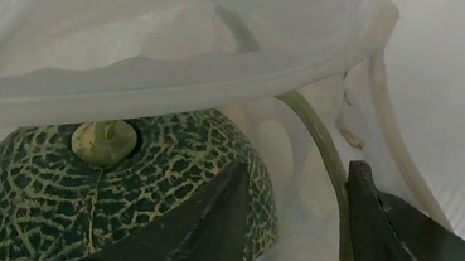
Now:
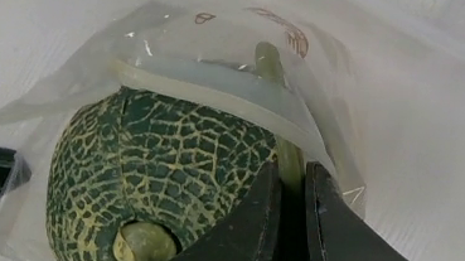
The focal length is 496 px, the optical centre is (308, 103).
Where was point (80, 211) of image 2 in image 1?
moved
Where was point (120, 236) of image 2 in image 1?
moved
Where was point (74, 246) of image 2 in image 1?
moved
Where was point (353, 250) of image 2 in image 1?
on the gripper
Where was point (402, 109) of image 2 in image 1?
out of view
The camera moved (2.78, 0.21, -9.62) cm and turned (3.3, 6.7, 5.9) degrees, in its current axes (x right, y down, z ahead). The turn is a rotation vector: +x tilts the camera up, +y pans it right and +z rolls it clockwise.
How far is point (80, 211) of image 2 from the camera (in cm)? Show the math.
Same point in image 1: it moved, so can't triangulate
Estimated depth ≈ 16.5 cm
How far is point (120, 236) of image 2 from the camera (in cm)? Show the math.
Same point in image 1: it moved, so can't triangulate
Estimated depth ≈ 15.7 cm
